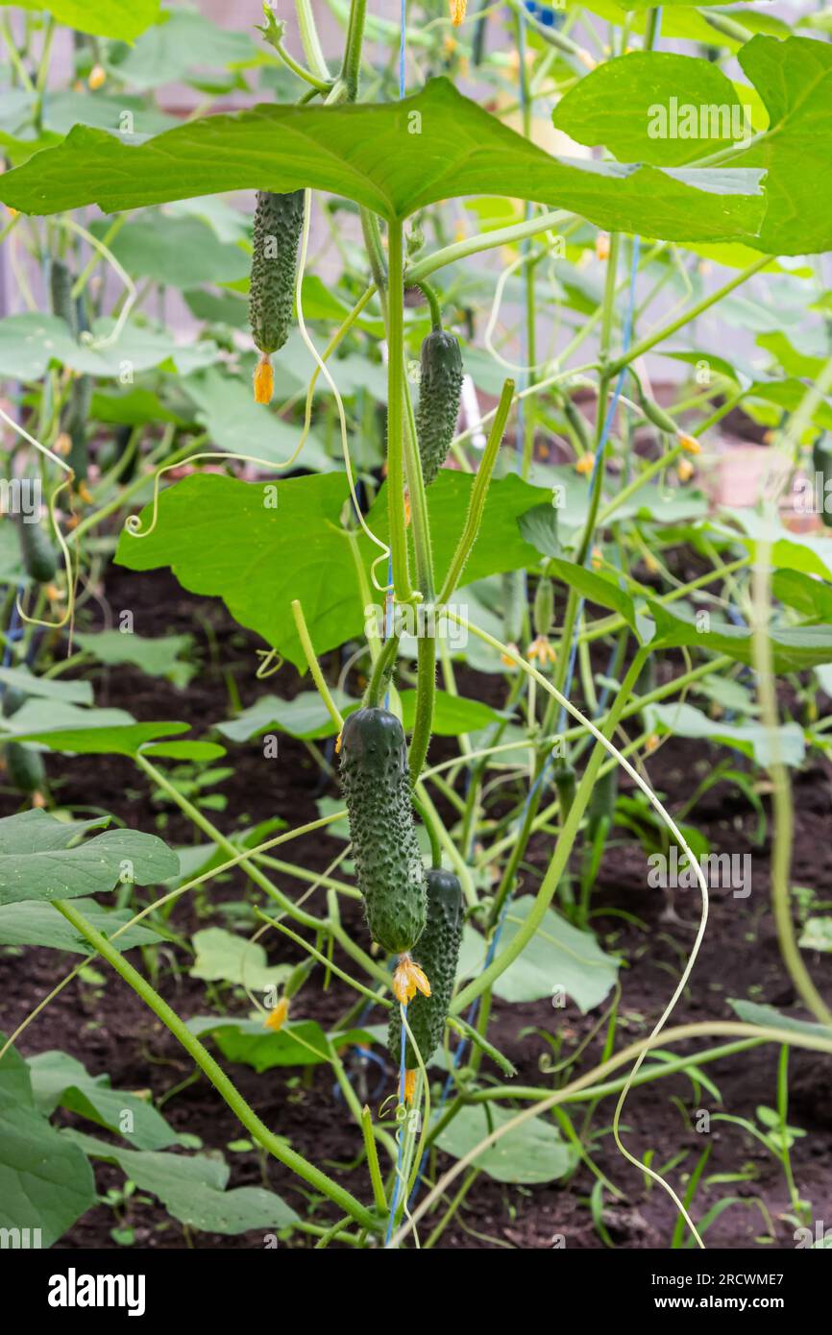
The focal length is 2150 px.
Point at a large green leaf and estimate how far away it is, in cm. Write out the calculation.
Location: (308, 548)
Endpoints: (116, 561), (521, 537)
Span in pixels = sqrt((521 - 116)^2 + (561 - 537)^2) = 406 px
True span: about 20.8 cm
Depth = focal length * true span / span in pixels = 2150 * 20.8 / 406 = 110.1 cm
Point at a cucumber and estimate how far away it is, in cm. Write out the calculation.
Location: (383, 828)
Endpoints: (367, 711), (400, 954)
Span in pixels = sqrt((400 - 367)^2 + (954 - 711)^2) = 245 px
True span: about 9.7 cm
Depth = focal length * true span / span in pixels = 2150 * 9.7 / 245 = 85.1 cm
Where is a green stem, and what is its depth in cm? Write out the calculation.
Location: (396, 417)
Endpoints: (393, 219), (401, 601)
Span in pixels = sqrt((401 - 393)^2 + (601 - 219)^2) = 382 px
True span: about 15.4 cm
Depth = focal length * true span / span in pixels = 2150 * 15.4 / 382 = 86.7 cm
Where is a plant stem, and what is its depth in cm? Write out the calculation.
Location: (216, 1074)
Endpoints: (57, 900), (369, 1228)
Span in pixels = sqrt((369 - 57)^2 + (1228 - 900)^2) = 453 px
True span: about 20.6 cm
Depth = focal length * true span / span in pixels = 2150 * 20.6 / 453 = 97.8 cm
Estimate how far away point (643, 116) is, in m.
0.96
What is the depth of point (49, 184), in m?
0.85
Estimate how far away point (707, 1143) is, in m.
1.39
